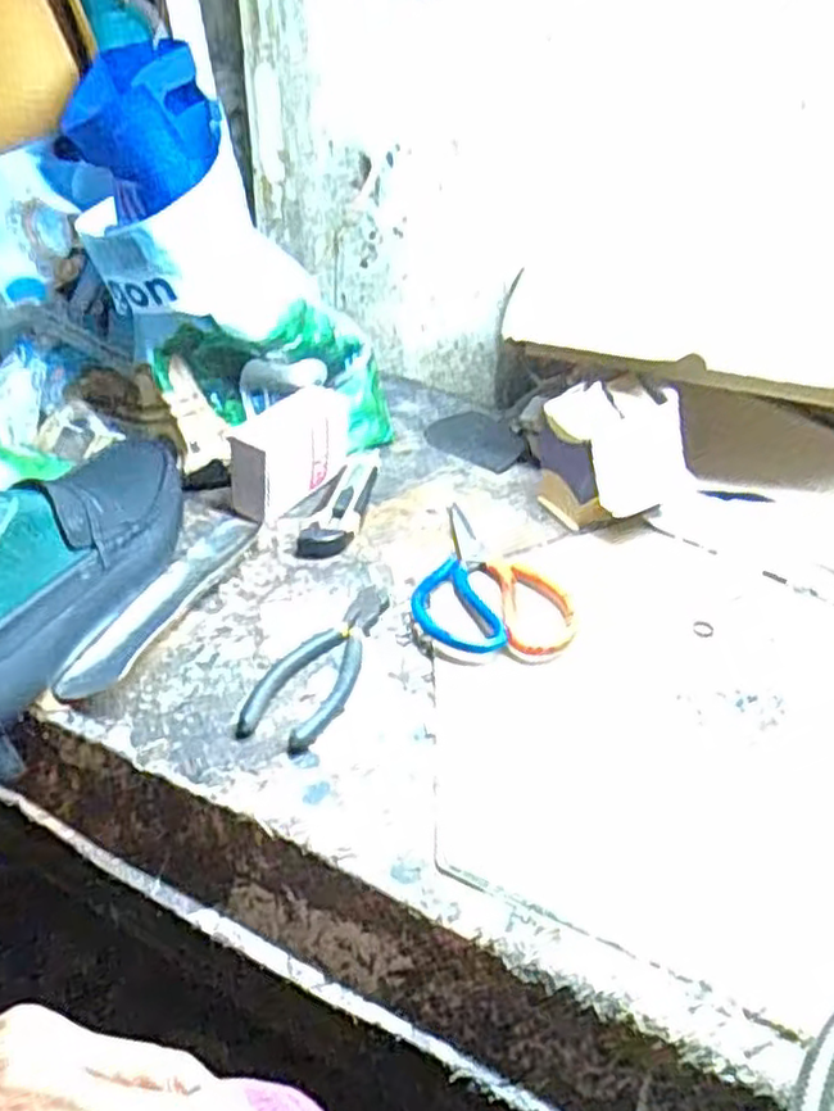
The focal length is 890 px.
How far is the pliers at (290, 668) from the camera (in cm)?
53.9
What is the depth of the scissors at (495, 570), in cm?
61.1
